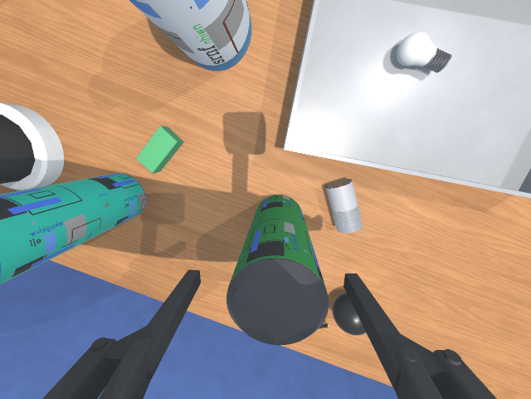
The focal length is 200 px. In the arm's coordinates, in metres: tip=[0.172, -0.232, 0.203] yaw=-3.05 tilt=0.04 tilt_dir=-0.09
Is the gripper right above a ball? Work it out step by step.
Ball: at (347, 316)
Spot straight below the gripper: (275, 217)
Offset right in the image ~ 0.078 m
Offset up in the image ~ -0.098 m
Image right, in the arm's axes = (cos(yaw), sin(yaw)) = (cos(-3.05), sin(-3.05)) = (-0.996, -0.091)
Image up, in the arm's axes = (-sin(yaw), cos(yaw)) = (0.091, -0.996)
Move = offset right * image right + offset up * image up = 0.078 * (-0.996, -0.091) + (-0.098) * (0.091, -0.996) = (-0.087, 0.091) m
New position = tip + move = (0.172, -0.232) + (-0.087, 0.091) = (0.085, -0.141) m
Length of the move = sqrt((-0.087)**2 + 0.091**2) = 0.126 m
Lined up (within 0.02 m)? 0.126 >= 0.02, so no
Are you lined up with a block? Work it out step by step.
Block: at (159, 150)
Spot straight below the gripper: (275, 217)
Offset right in the image ~ -0.118 m
Offset up in the image ~ 0.074 m
Image right, in the arm's axes = (cos(yaw), sin(yaw)) = (cos(-3.05), sin(-3.05)) = (-0.996, -0.091)
Image up, in the arm's axes = (-sin(yaw), cos(yaw)) = (0.091, -0.996)
Move = offset right * image right + offset up * image up = -0.118 * (-0.996, -0.091) + 0.074 * (0.091, -0.996) = (0.124, -0.063) m
New position = tip + move = (0.172, -0.232) + (0.124, -0.063) = (0.296, -0.295) m
Length of the move = sqrt(0.124**2 + (-0.063)**2) = 0.139 m
Lined up (within 0.02 m)? 0.139 >= 0.02, so no
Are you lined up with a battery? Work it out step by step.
Battery: at (344, 205)
Spot straight below the gripper: (275, 217)
Offset right in the image ~ 0.066 m
Offset up in the image ~ 0.022 m
Image right, in the arm's axes = (cos(yaw), sin(yaw)) = (cos(-3.05), sin(-3.05)) = (-0.996, -0.091)
Image up, in the arm's axes = (-sin(yaw), cos(yaw)) = (0.091, -0.996)
Move = offset right * image right + offset up * image up = 0.066 * (-0.996, -0.091) + 0.022 * (0.091, -0.996) = (-0.064, -0.028) m
New position = tip + move = (0.172, -0.232) + (-0.064, -0.028) = (0.108, -0.260) m
Length of the move = sqrt((-0.064)**2 + (-0.028)**2) = 0.070 m
Lined up (within 0.02 m)? 0.070 >= 0.02, so no
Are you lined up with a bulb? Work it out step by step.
Bulb: at (421, 52)
Spot straight below the gripper: (275, 217)
Offset right in the image ~ 0.114 m
Offset up in the image ~ 0.148 m
Image right, in the arm's axes = (cos(yaw), sin(yaw)) = (cos(-3.05), sin(-3.05)) = (-0.996, -0.091)
Image up, in the arm's axes = (-sin(yaw), cos(yaw)) = (0.091, -0.996)
Move = offset right * image right + offset up * image up = 0.114 * (-0.996, -0.091) + 0.148 * (0.091, -0.996) = (-0.100, -0.158) m
New position = tip + move = (0.172, -0.232) + (-0.100, -0.158) = (0.072, -0.390) m
Length of the move = sqrt((-0.100)**2 + (-0.158)**2) = 0.187 m
Lined up (within 0.02 m)? 0.187 >= 0.02, so no
